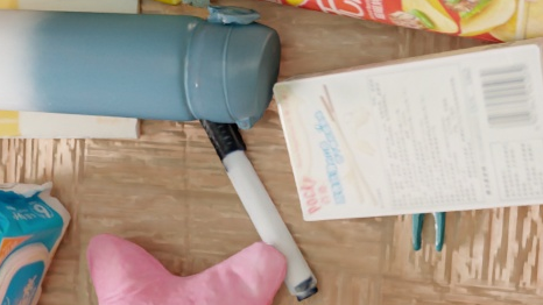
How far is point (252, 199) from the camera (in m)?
0.639
